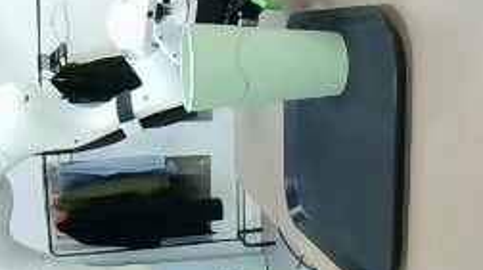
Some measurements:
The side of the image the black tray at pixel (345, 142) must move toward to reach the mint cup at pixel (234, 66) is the left.
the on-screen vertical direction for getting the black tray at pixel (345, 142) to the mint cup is up
